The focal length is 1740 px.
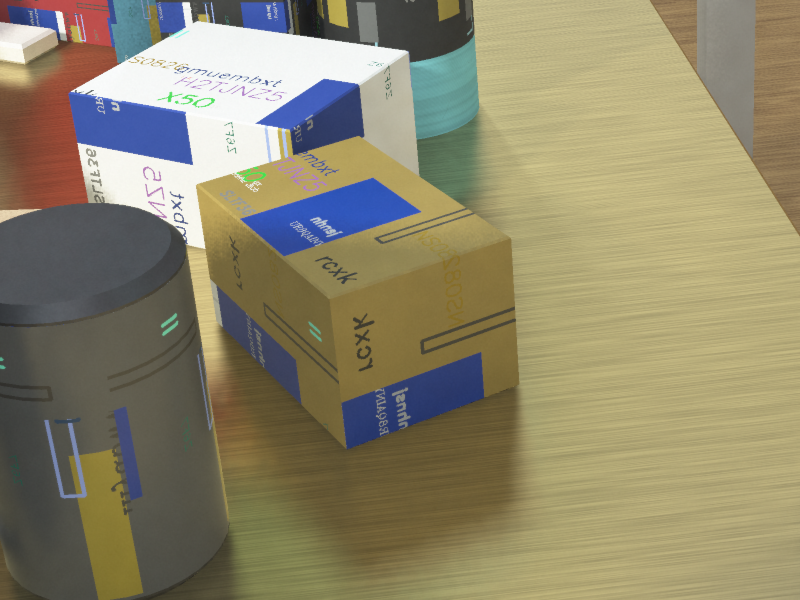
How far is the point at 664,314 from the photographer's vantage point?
2.238 feet

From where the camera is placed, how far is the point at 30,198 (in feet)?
2.710

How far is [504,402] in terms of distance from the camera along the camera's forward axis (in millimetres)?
636

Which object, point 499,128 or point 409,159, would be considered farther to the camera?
point 499,128

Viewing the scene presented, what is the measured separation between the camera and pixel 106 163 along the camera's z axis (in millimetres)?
771

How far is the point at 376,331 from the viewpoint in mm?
602

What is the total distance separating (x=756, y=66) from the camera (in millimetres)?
2840

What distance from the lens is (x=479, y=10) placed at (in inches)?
39.47

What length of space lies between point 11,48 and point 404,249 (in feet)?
1.471

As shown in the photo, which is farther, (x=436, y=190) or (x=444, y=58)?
(x=444, y=58)

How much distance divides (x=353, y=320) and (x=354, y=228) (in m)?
0.048

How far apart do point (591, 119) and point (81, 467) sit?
40.8 cm

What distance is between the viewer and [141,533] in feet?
1.755

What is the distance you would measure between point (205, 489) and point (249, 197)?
148 millimetres

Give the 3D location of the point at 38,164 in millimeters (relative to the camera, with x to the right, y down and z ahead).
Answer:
(-178, -67, 860)

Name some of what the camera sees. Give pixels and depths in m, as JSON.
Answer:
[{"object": "box", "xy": [361, 288], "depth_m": 0.591}]

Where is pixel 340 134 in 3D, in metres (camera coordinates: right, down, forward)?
(-0.025, -0.070, 0.738)

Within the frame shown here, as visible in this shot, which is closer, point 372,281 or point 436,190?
point 372,281
